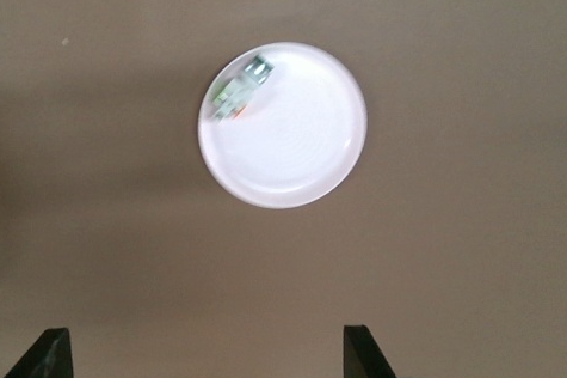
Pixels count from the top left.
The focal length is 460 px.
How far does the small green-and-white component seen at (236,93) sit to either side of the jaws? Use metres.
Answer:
0.013 right
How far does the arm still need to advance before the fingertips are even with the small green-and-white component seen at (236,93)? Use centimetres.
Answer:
33.8
